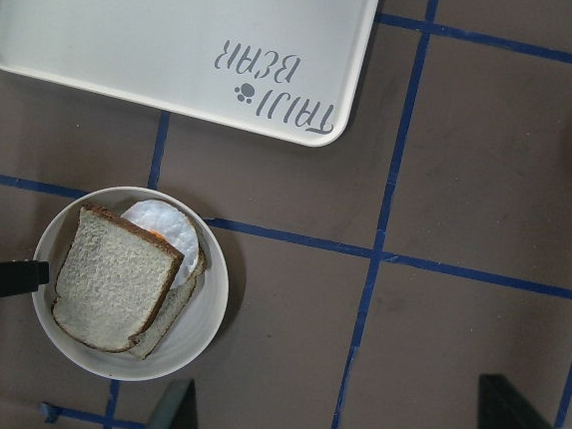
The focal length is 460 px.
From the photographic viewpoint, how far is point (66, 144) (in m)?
0.48

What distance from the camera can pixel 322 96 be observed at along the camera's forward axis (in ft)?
1.54

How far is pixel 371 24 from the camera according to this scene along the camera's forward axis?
1.493 ft

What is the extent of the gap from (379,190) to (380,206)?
0.02 m

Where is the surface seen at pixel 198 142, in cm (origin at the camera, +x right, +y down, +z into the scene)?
(-9.0, -7.4, 47.9)

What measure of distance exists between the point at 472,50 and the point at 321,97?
0.523 ft

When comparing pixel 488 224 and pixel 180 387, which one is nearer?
pixel 180 387

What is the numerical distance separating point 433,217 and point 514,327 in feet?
0.48

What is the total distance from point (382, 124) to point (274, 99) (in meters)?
0.11

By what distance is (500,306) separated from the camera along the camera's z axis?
48.2 cm

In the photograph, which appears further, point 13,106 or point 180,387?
point 13,106

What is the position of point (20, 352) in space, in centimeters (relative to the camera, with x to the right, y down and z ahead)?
(-28.4, 14.8, 50.0)

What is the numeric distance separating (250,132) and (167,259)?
0.499ft

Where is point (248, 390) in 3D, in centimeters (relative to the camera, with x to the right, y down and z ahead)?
(-4.1, 18.9, 49.6)

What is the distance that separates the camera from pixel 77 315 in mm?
482

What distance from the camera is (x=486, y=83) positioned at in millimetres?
466

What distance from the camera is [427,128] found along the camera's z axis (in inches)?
18.55

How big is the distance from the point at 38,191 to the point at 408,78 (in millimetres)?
399

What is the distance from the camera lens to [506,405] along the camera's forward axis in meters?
0.12

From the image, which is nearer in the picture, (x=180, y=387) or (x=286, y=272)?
(x=180, y=387)

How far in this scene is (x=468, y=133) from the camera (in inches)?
18.52
